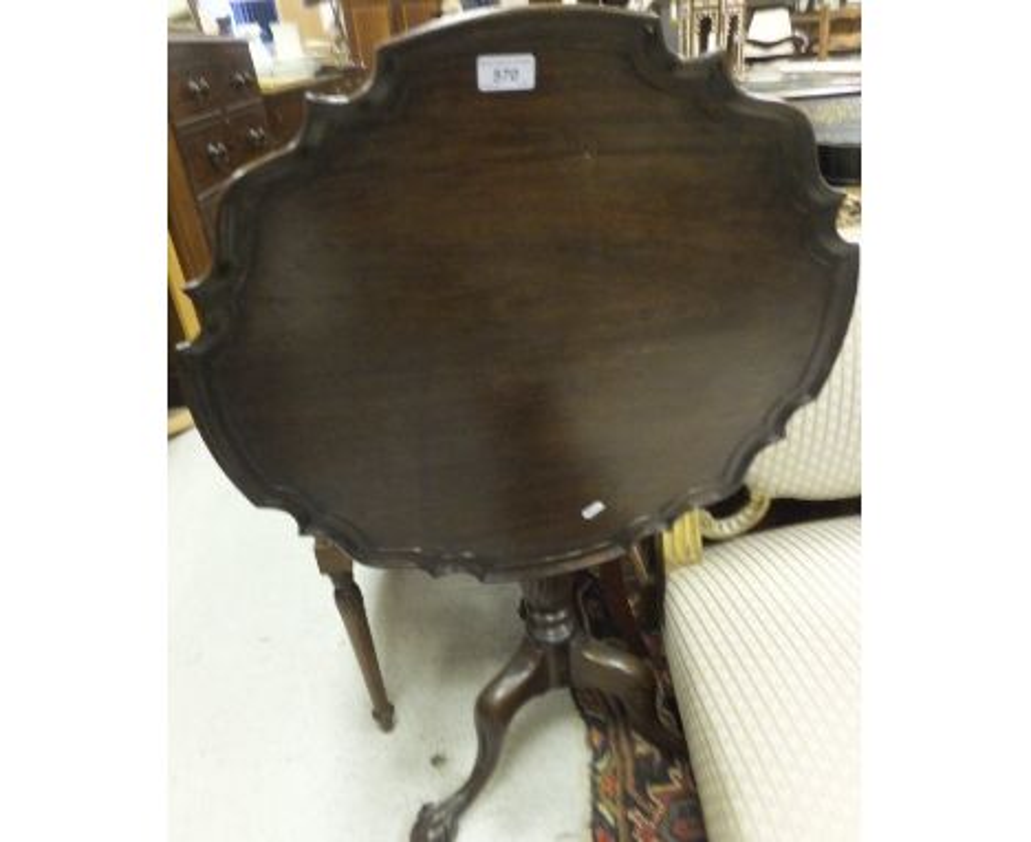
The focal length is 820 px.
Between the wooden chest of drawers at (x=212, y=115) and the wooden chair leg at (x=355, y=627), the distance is 139 cm.
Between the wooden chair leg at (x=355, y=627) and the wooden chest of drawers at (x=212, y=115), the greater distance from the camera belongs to the wooden chest of drawers.
